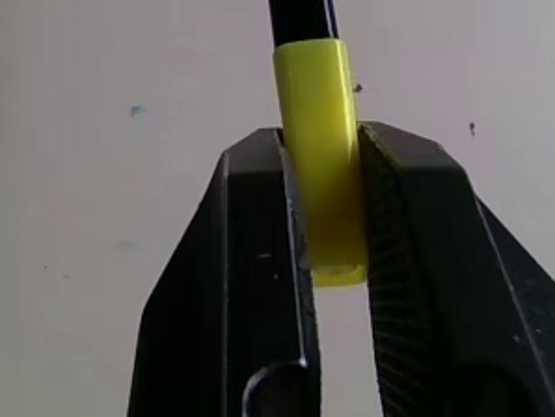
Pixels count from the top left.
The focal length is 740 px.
In this photo, does the cap at x=321, y=159 lie less than 4 centimetres from the point the shot was taken from?
[A] No
[B] Yes
Answer: [A] No
i need the depth for pixel x=66, y=97
[A] 9.8 centimetres
[B] 4.5 centimetres
[C] 21.5 centimetres
[D] 2.0 centimetres
Answer: [C] 21.5 centimetres
Pixel x=51, y=304 is how far from pixel x=28, y=177?
[A] 3.8 centimetres
[B] 2.4 centimetres
Answer: [A] 3.8 centimetres
Is pixel x=51, y=304 at a shallower depth than pixel x=298, y=254?
[A] No
[B] Yes
Answer: [A] No
depth of pixel x=388, y=170
[A] 16.7 centimetres
[B] 34.4 centimetres
[C] 70.9 centimetres
[D] 8.1 centimetres
Answer: [D] 8.1 centimetres
